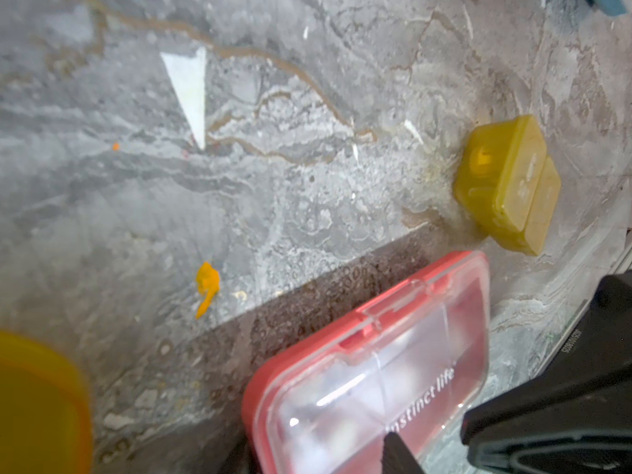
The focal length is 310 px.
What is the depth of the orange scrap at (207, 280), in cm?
7.3
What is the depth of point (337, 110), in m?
0.097
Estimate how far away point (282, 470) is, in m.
0.081
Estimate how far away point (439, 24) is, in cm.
12.0
